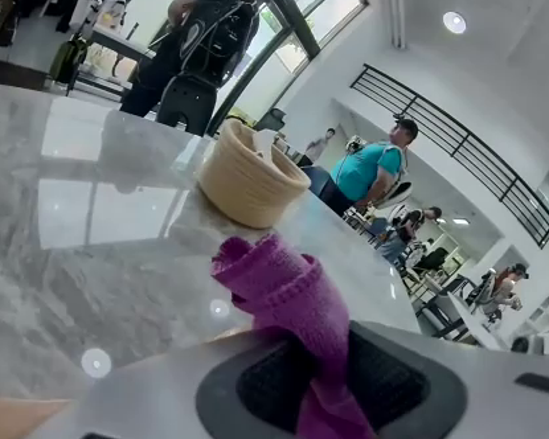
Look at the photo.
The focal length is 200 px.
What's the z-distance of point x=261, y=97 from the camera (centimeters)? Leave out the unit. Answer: 355.5
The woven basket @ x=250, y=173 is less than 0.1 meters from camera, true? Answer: no
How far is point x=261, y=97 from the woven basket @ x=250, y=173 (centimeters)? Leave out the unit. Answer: 404.5
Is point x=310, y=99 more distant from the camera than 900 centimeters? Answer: no
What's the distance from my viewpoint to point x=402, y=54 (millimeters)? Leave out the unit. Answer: 3384
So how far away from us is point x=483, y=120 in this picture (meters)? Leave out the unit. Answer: 2.519
